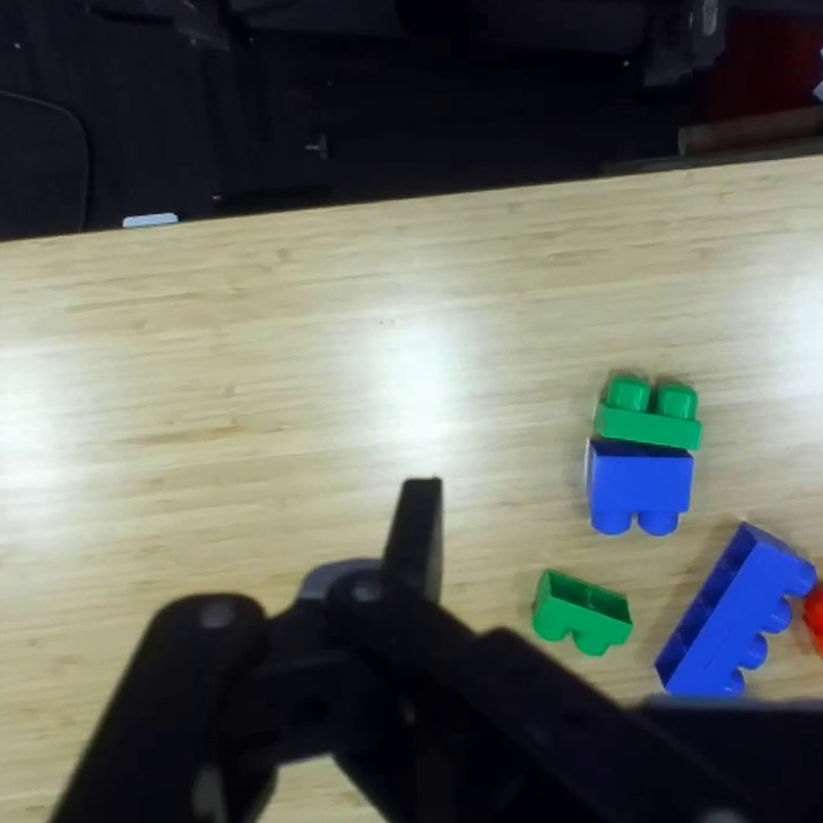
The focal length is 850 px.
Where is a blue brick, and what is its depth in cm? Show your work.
Position in the image: (737, 608)
Edge pixels: (695, 598), (765, 642)
Apparent span = √((765 - 695)² + (642 - 598)²) = 83 px
True span ≈ 6.0 cm
Depth = focal length × true span / apparent span = 850 × 6.0 / 83 = 61.4 cm
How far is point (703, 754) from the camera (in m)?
0.082
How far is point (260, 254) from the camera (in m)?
0.513
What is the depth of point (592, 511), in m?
0.563
